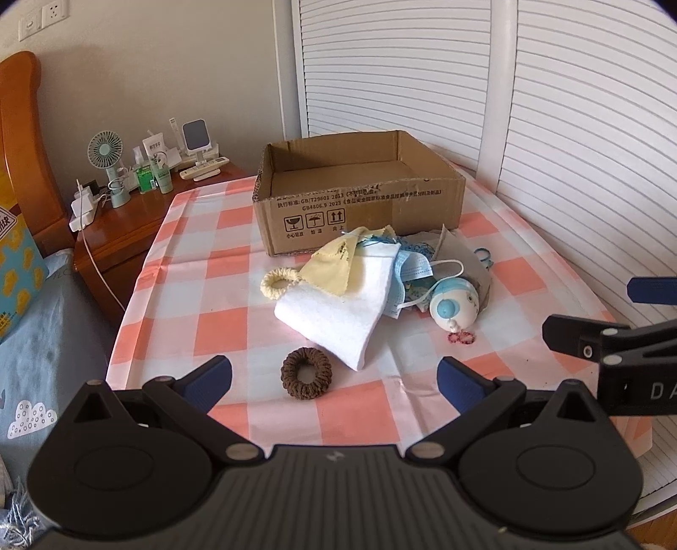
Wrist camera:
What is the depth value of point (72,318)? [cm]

44.6 cm

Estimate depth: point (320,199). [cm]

32.5 cm

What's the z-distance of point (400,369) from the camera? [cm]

24.7 cm

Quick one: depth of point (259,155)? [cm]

106.0 cm

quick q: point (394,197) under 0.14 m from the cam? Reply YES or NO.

NO

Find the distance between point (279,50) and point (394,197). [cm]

88.2 cm

